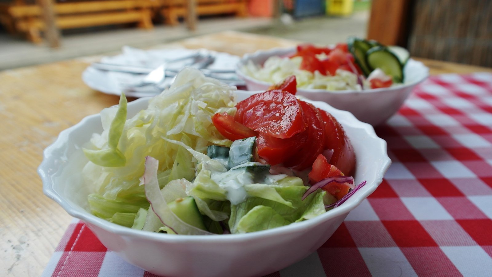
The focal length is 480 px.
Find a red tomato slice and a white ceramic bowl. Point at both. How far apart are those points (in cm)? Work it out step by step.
Red tomato slice: pixel (272, 113), depth ≈ 28.5 cm
White ceramic bowl: pixel (348, 99), depth ≈ 38.1 cm
Difference in the image plane ≈ 6.8 cm
Depth difference = 38.1 - 28.5 = 9.6 cm
Straight-line distance = sqrt(difference in the image plane^2 + depth difference^2) = sqrt(6.8^2 + 9.6^2) = 11.8 cm
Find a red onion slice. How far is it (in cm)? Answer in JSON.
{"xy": [162, 202], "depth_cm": 24.2}
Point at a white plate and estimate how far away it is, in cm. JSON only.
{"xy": [150, 62], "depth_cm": 59.3}
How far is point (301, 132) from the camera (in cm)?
27.3
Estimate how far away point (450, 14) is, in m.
0.758
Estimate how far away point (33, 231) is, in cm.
29.8
